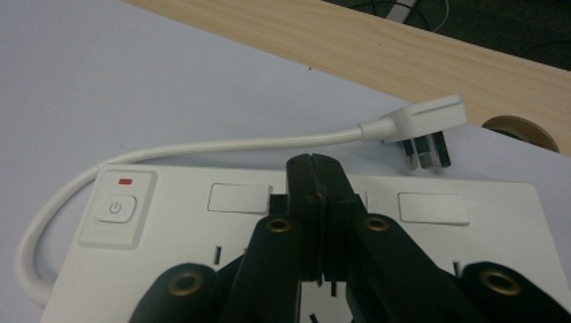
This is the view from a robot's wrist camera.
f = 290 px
<question>Locate the white plug and estimate the distance from the camera (centimetres).</question>
<answer>[422, 124], 14.3 cm</answer>
<question>Looking at this photo, what's the depth of the power button (centimetres)?</question>
<answer>Maybe 13.9 cm.</answer>
